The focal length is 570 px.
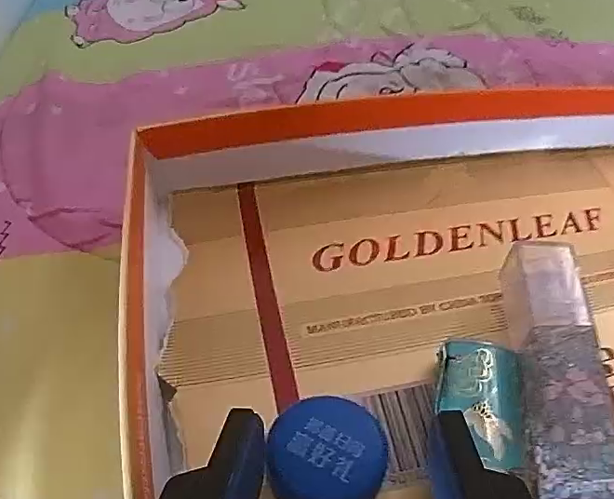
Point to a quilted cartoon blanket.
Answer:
(194, 31)

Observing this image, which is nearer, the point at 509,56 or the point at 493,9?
the point at 509,56

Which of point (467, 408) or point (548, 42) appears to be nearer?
point (467, 408)

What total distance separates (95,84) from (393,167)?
0.165 m

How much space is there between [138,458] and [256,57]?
22.7 cm

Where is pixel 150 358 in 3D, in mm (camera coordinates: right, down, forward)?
(-43, 29, 150)

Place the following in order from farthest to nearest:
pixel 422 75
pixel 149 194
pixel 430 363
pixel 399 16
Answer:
1. pixel 399 16
2. pixel 422 75
3. pixel 149 194
4. pixel 430 363

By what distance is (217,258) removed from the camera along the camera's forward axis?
188mm

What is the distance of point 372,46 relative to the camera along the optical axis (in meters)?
0.295

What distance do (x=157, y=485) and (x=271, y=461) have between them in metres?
0.028

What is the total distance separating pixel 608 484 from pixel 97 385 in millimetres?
140

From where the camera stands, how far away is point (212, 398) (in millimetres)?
147

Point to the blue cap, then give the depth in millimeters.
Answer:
[329, 468], 123 millimeters

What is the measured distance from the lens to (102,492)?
0.135 m

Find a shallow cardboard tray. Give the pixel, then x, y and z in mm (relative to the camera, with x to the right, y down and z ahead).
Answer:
(455, 124), at (56, -48, 211)

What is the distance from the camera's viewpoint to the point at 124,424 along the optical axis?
4.52 inches

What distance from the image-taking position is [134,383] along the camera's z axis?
0.129 meters

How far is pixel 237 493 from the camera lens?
92 mm

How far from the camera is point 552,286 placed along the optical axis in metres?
0.147

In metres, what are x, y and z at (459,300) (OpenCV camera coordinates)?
(0.047, 0.015, 0.172)
